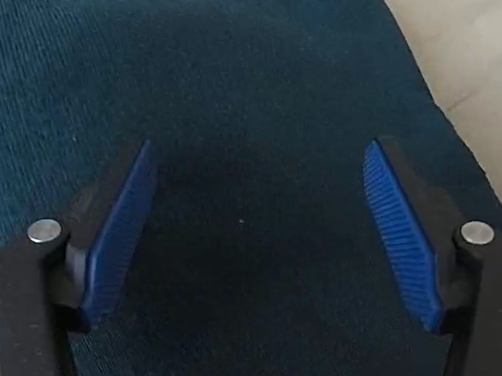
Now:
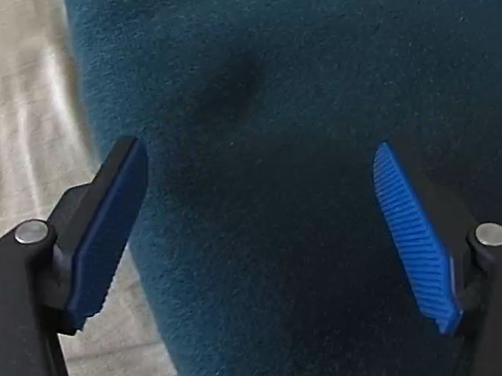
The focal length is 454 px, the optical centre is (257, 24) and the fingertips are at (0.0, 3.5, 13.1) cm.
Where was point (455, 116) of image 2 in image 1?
[302, 131]
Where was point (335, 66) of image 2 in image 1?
[185, 69]
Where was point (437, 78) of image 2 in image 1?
[285, 91]
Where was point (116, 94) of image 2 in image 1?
out of view
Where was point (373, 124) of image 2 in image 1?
[222, 131]
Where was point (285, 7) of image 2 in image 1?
[138, 2]
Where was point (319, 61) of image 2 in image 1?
[169, 62]
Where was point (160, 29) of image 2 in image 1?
[9, 2]
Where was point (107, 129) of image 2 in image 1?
out of view
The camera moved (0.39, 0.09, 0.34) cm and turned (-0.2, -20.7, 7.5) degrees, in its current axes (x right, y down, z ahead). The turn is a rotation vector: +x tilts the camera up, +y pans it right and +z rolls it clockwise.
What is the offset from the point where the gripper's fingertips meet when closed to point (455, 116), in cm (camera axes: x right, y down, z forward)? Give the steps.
In image 1: (302, 131)
Lens distortion: too large to triangulate
Depth ≈ 15.6 cm
Right of the camera ≈ 7.4 cm
Down from the camera ≈ 3.4 cm
From the fingertips = (right, down, depth) - fingertips = (7.4, 3.4, 15.6) - (0.0, 3.5, 13.1) = (7.4, -0.1, 2.5) cm
Between the fingers? no
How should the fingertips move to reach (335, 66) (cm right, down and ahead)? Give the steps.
In image 1: (185, 69)
Lens distortion: too large to triangulate
Depth ≈ 16.4 cm
Right of the camera = (x - centre x) * depth / focal length = (335 - 257) * 16.4 / 454 = 2.8 cm
Down from the camera = (y - centre y) * depth / focal length = (66 - 24) * 16.4 / 454 = 1.5 cm
From the fingertips = (right, down, depth) - fingertips = (2.8, 1.5, 16.4) - (0.0, 3.5, 13.1) = (2.8, -2.0, 3.3) cm
Between the fingers? no
